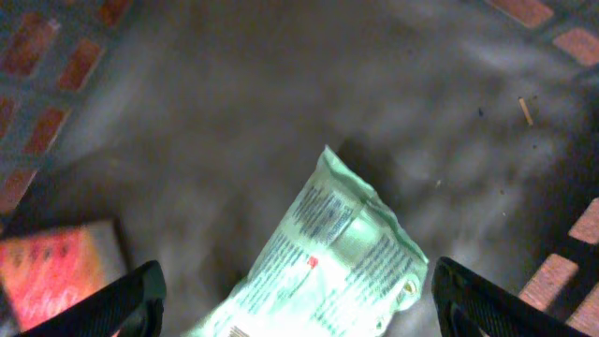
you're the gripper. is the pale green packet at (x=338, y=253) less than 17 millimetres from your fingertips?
No.

